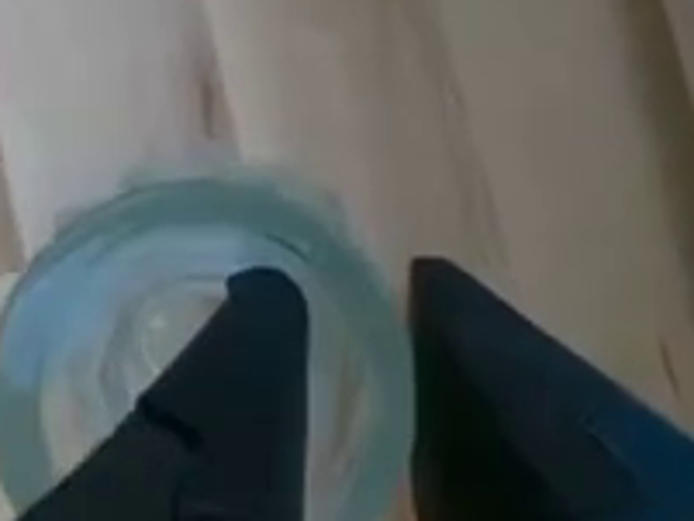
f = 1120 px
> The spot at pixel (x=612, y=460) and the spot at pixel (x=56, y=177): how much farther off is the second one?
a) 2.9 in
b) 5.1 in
b
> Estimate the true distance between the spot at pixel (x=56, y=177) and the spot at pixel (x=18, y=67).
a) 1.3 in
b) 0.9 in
b
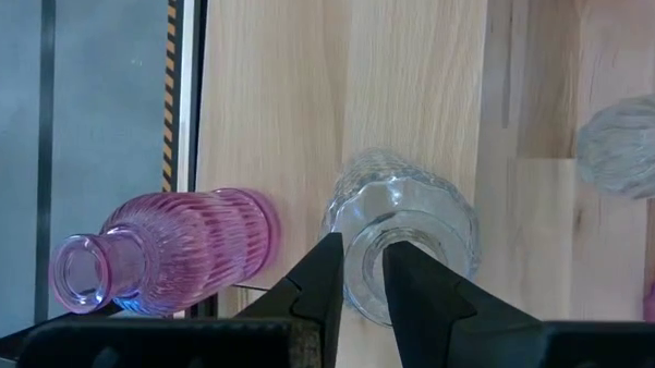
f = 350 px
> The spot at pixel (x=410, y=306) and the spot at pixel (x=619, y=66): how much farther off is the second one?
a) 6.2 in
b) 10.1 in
a
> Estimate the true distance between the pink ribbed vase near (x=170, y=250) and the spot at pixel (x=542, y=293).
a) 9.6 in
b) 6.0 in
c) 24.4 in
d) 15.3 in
a
